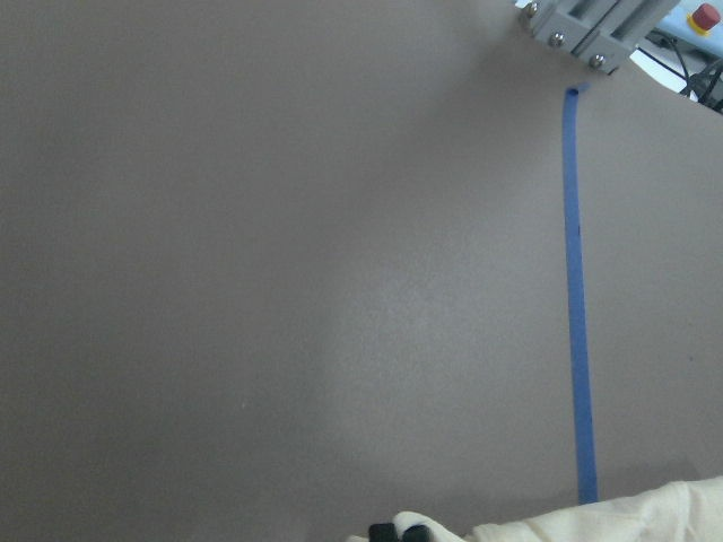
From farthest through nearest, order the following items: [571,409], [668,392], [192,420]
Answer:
[668,392]
[571,409]
[192,420]

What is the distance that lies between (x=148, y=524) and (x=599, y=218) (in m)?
0.261

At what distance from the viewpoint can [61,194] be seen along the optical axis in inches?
7.51

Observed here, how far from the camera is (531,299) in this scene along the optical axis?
25.0cm

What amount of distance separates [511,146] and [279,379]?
0.186m

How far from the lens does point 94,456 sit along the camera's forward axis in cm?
16.1

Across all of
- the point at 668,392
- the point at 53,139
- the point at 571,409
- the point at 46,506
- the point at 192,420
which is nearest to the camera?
the point at 46,506

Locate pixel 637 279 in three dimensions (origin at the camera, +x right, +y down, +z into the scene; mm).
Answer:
(149, 3, 284)

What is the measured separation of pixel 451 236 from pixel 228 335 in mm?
114

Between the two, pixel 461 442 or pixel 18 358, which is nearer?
pixel 18 358

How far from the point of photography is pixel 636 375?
10.02 inches

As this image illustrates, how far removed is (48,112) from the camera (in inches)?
7.96

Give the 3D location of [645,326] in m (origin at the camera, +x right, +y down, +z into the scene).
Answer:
(0.146, 0.027, 0.271)

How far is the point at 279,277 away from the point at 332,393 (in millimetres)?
50

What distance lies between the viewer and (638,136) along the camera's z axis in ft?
1.119

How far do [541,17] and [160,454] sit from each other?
12.87 inches

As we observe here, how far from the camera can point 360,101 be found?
26.5 cm

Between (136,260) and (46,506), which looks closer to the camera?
(46,506)

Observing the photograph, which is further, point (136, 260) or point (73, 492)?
point (136, 260)

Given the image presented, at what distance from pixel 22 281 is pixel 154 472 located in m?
0.077

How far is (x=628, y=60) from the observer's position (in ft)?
1.225

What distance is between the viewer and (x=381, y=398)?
0.663ft

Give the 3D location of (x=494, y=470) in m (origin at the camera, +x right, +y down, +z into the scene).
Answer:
(0.052, 0.077, 0.206)
